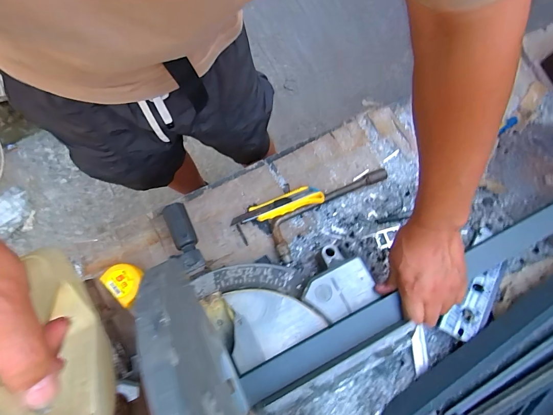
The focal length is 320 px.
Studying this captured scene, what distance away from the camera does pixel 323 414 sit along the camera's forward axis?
0.438 meters

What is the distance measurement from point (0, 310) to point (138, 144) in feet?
1.738

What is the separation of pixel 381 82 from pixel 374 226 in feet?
3.744

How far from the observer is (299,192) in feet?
1.949

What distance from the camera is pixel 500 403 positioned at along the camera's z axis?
49.9cm

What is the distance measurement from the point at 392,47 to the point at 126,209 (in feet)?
4.661

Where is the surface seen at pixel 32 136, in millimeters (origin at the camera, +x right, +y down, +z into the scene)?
(-1033, -303, 1376)

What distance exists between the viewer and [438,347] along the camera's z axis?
553 millimetres

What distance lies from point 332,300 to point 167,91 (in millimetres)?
428

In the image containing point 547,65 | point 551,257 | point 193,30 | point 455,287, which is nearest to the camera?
point 193,30

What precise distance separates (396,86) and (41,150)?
1.584 metres

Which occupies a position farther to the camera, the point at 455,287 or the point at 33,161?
the point at 33,161

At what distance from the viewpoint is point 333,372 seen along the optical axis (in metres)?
0.399

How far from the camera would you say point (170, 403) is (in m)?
0.196

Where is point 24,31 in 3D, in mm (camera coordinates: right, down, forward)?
(-201, -140, 259)

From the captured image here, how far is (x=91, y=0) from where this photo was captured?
0.233 meters

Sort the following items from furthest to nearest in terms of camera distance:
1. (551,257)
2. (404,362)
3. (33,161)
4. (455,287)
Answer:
(33,161) → (551,257) → (404,362) → (455,287)

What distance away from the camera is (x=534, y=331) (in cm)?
50.5

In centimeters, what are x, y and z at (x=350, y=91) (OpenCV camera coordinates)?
(34.3, -53.9, 150.4)

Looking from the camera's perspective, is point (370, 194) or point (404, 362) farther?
point (370, 194)

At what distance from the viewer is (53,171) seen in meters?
1.342

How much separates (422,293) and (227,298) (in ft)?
0.903

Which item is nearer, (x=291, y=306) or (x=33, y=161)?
(x=291, y=306)
